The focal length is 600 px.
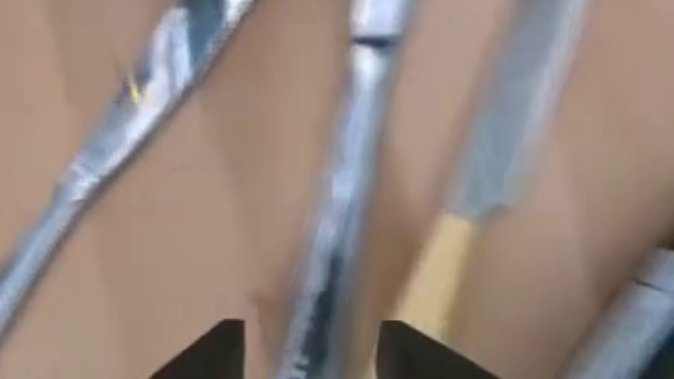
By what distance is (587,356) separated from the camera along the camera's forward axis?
5.59 inches

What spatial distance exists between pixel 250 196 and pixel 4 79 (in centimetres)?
9.8

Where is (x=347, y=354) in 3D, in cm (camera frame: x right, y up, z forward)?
(0.3, -4.8, 16.9)

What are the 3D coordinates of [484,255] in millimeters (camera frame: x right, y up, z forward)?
(40, -18, 168)

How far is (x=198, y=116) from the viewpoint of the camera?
18.4cm

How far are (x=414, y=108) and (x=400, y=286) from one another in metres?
0.051

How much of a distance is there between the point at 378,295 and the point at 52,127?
12.0 centimetres

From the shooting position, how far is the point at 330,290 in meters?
0.169

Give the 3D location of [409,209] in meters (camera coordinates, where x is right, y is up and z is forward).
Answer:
(0.020, -0.006, 0.172)

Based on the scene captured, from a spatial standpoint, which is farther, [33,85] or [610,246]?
[33,85]

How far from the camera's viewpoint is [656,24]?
0.169 m

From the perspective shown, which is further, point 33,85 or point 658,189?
point 33,85

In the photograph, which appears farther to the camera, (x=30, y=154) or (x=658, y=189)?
(x=30, y=154)

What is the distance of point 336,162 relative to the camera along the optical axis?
0.175 m

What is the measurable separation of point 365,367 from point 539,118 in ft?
0.274

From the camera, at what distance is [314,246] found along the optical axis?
0.570ft

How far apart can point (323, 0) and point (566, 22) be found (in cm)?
6.7

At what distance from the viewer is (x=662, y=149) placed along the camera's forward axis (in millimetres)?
165

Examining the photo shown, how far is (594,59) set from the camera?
170mm

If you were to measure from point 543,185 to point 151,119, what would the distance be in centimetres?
11.6

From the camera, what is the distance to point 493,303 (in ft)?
0.544
